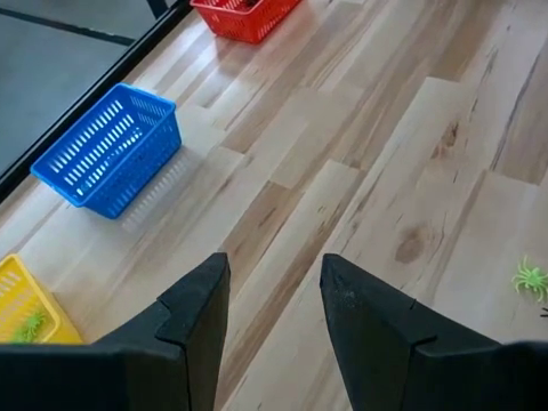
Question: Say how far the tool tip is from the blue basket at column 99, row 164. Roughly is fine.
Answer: 42 cm

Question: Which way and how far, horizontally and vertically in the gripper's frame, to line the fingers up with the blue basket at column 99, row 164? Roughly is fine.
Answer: 20 cm to the left and 5 cm down

